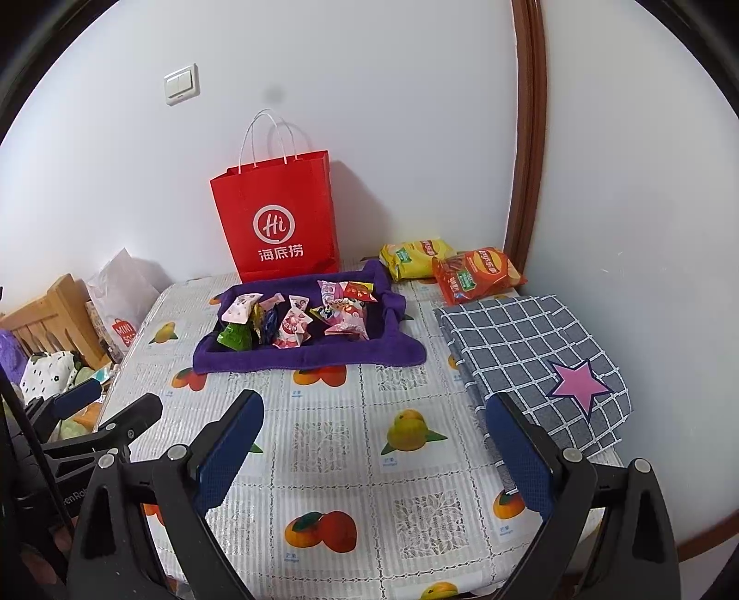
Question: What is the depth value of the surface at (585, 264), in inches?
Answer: That's 18.9 inches.

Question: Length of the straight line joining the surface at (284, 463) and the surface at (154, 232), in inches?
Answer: It's about 27.2 inches.

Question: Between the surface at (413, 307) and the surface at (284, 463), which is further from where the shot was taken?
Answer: The surface at (413, 307), by depth.

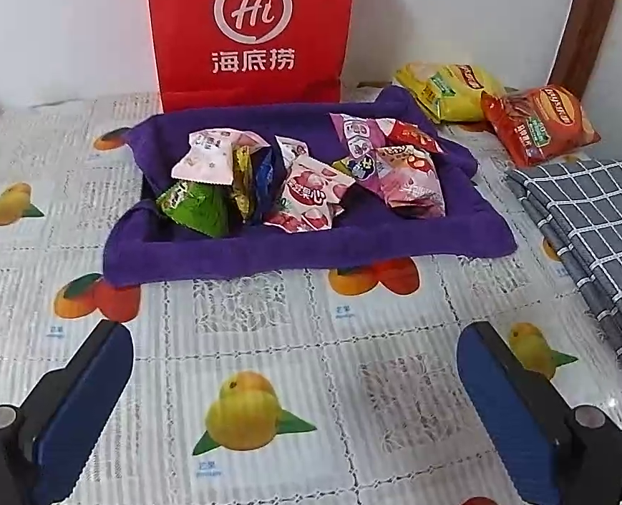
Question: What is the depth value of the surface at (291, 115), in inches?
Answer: That's 19.9 inches.

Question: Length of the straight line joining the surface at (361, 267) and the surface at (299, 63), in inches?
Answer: It's about 10.1 inches.

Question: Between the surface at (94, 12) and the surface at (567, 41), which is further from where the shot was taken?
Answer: The surface at (567, 41), by depth.

